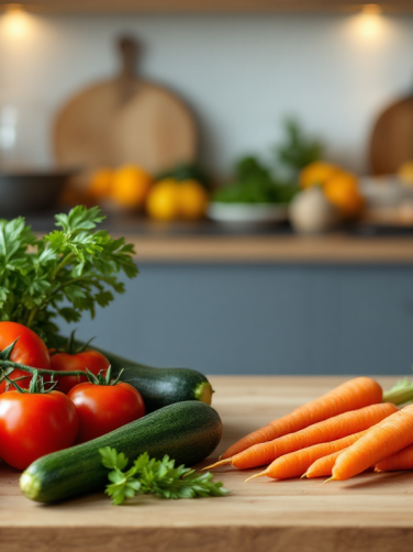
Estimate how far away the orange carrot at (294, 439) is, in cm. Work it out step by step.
Edge pixels: (213, 467), (392, 403)
Real span: about 20.4 cm
Span in the image = sqrt((392 - 213)^2 + (467 - 403)^2) = 190 px
Focal length: about 950 px
Depth = focal length * real span / span in the image = 950 * 20.4 / 190 = 102.0 cm
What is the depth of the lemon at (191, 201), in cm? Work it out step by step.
Edge pixels: (191, 178), (191, 219)
Real span: about 12.2 cm
Span in the image = 219 - 178 = 41 px
Depth = focal length * real span / span in the image = 950 * 12.2 / 41 = 282.7 cm
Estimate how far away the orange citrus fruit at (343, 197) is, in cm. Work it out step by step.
Edge pixels: (335, 172), (350, 216)
Real span: about 13.9 cm
Span in the image = sqrt((350 - 335)^2 + (216 - 172)^2) = 46 px
Depth = focal length * real span / span in the image = 950 * 13.9 / 46 = 287.1 cm
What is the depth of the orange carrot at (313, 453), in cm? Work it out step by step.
Edge pixels: (246, 479), (352, 443)
Real span: about 11.2 cm
Span in the image = sqrt((352 - 246)^2 + (479 - 443)^2) = 112 px
Depth = focal length * real span / span in the image = 950 * 11.2 / 112 = 95.0 cm
